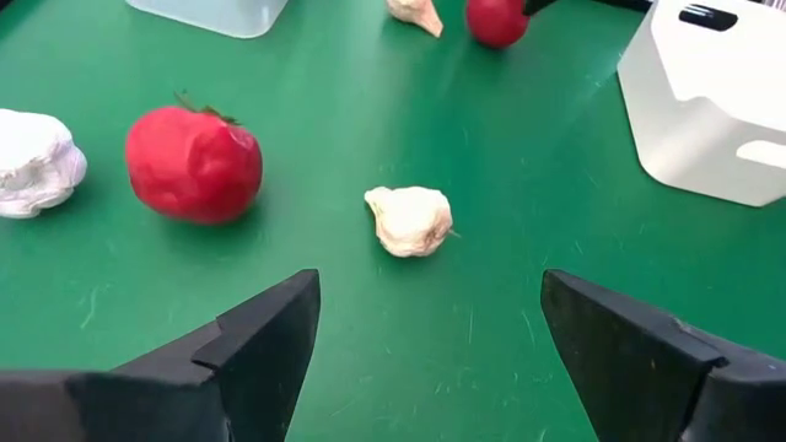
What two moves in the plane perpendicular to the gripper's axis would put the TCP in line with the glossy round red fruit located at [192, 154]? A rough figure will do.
left 0.11 m; up 0.02 m

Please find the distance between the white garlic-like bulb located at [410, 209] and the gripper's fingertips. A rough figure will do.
0.13 m

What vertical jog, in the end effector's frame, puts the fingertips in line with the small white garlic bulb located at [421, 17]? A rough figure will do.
up 0.11 m

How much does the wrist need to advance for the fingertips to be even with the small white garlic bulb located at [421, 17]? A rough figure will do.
0.34 m

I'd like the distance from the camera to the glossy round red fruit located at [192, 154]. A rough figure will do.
0.20 m

